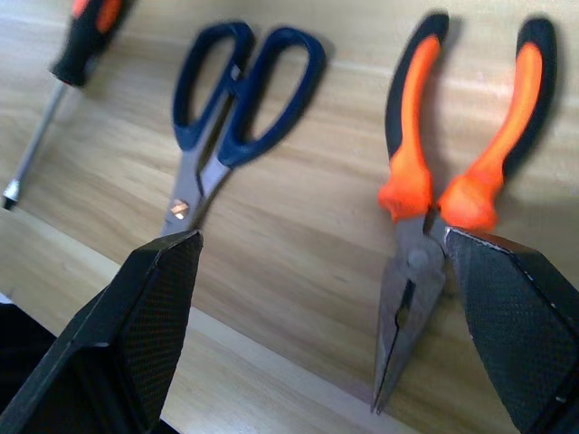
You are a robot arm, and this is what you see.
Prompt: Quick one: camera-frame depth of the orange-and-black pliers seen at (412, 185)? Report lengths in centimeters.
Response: 13.7 centimeters

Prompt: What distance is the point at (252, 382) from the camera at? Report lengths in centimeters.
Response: 16.3 centimeters

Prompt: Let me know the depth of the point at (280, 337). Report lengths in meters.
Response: 0.162 meters

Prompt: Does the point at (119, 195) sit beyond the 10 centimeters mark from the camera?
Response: yes

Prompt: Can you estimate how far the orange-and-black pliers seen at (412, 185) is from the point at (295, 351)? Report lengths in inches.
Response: 3.4 inches

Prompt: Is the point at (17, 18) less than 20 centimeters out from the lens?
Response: no

